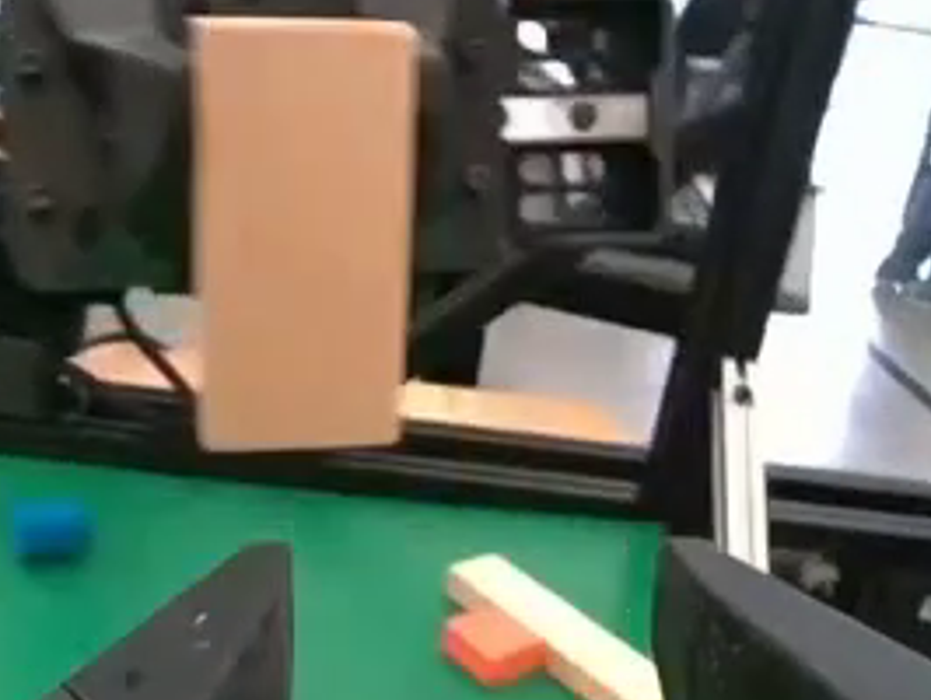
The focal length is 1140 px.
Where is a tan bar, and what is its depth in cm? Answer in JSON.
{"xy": [554, 638], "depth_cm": 47.5}
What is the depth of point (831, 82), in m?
0.523
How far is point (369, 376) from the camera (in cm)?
17.3
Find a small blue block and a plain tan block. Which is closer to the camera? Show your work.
Small blue block: at (47, 530), depth ~ 50.3 cm
Plain tan block: at (295, 225), depth ~ 16.4 cm
Comparison: 16.4 < 50.3
Closer: plain tan block
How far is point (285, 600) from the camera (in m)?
0.095
